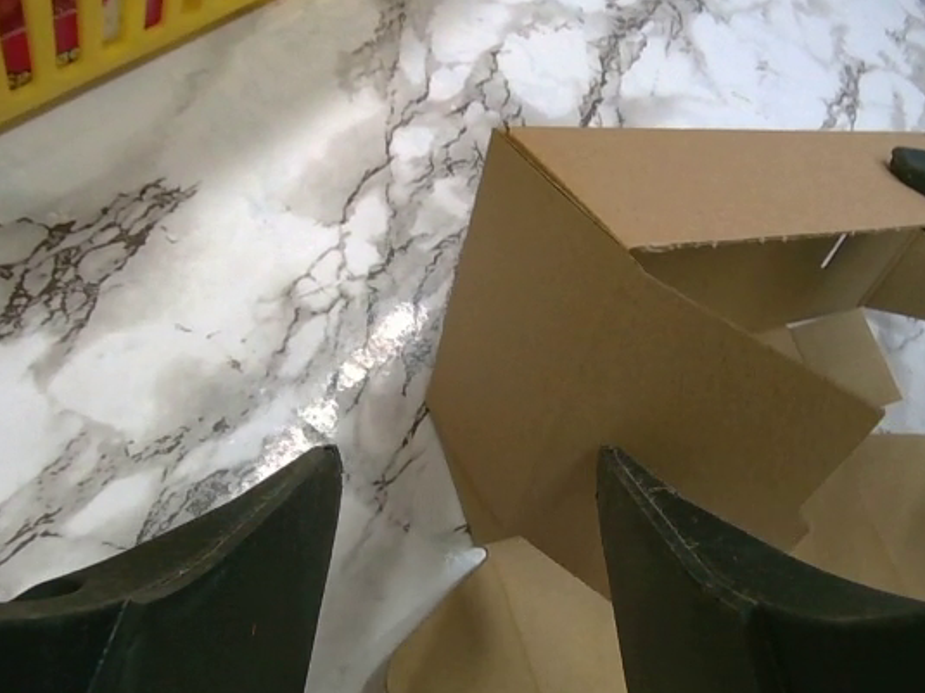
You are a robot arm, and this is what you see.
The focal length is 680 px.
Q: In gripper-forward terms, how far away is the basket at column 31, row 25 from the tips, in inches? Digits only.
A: 3
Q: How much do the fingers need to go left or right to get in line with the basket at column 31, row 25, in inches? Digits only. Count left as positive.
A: 4
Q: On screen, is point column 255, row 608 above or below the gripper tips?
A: Below.
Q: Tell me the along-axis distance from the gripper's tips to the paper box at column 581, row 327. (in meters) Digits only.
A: 0.02
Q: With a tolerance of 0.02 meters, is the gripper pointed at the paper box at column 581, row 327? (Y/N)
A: N.
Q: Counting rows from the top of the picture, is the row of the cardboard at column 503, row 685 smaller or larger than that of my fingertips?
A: Larger.
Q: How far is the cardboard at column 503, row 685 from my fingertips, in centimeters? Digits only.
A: 8
